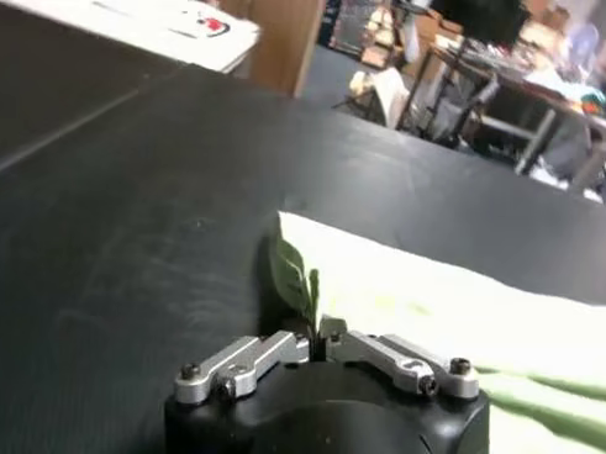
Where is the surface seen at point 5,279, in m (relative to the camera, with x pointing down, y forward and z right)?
(0.025, 0.192, -0.144)

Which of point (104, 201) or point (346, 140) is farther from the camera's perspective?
point (346, 140)

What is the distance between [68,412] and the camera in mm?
153

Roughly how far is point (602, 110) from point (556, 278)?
1.666 metres

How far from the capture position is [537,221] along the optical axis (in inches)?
18.89

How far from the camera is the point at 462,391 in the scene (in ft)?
0.508

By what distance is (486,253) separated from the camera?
377 mm

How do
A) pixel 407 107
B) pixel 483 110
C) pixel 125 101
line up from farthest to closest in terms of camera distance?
pixel 483 110 → pixel 407 107 → pixel 125 101

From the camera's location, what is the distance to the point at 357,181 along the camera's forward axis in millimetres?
416

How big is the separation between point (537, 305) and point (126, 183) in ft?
1.026

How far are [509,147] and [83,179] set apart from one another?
4172mm

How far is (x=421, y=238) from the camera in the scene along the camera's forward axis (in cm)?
36.0

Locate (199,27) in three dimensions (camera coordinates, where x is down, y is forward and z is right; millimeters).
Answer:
(-370, 749, -193)

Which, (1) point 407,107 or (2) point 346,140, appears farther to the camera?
(1) point 407,107

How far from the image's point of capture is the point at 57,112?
345mm

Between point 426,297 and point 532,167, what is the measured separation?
244.2 centimetres

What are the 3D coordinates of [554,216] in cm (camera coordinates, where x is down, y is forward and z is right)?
(-1.3, 51.2, 31.7)

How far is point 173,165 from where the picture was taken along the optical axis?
33.1 centimetres

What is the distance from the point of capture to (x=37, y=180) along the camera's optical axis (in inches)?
10.29

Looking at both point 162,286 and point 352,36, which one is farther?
point 352,36

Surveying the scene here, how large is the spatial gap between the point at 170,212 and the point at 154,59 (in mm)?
360

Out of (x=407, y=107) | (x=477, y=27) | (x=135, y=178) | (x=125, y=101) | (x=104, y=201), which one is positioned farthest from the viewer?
(x=407, y=107)

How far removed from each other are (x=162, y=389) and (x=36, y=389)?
0.048 meters
